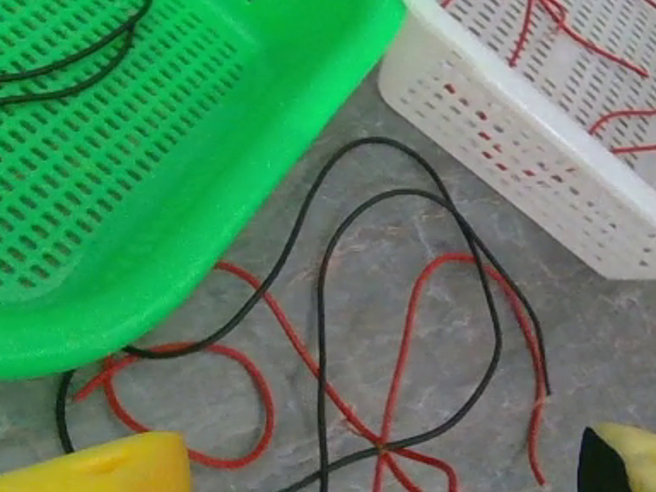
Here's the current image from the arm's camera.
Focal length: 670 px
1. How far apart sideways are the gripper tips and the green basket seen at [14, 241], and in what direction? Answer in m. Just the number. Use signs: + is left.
+0.150
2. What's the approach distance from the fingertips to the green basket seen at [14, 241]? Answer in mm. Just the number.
168
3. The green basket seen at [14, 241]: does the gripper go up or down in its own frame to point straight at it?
down
